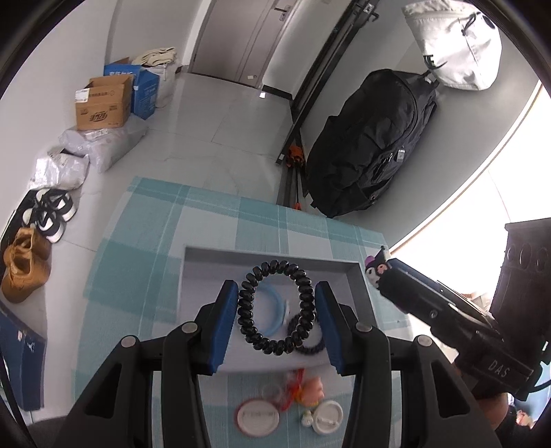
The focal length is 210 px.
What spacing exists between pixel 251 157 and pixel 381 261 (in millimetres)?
1109

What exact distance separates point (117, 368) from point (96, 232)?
0.760 meters

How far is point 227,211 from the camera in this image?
0.909 feet

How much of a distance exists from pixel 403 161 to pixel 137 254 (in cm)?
55.1

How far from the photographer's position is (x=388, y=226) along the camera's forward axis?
49.0 cm

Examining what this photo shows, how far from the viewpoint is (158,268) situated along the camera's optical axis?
0.195 metres

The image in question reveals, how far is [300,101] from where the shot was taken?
1.780m

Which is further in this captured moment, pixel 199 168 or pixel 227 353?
pixel 199 168

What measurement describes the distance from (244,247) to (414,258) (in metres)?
0.447

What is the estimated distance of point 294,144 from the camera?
46.68 inches

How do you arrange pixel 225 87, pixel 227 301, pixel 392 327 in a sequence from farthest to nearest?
pixel 225 87, pixel 392 327, pixel 227 301

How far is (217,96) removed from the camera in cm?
148.6

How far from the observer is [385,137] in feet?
1.247

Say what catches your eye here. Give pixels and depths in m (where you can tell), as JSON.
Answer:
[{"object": "black spiral hair tie", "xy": [276, 307]}, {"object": "table", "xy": [144, 241], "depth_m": 0.203}, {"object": "black backpack", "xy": [372, 138], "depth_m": 0.399}, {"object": "grey box", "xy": [268, 256]}]

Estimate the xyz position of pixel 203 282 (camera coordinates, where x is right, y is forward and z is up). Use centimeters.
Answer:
(-7.2, 20.3, -4.8)

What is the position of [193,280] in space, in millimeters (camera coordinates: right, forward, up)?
(-82, 199, -45)

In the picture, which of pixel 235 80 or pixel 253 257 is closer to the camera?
pixel 253 257

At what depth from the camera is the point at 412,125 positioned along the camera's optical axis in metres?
0.339
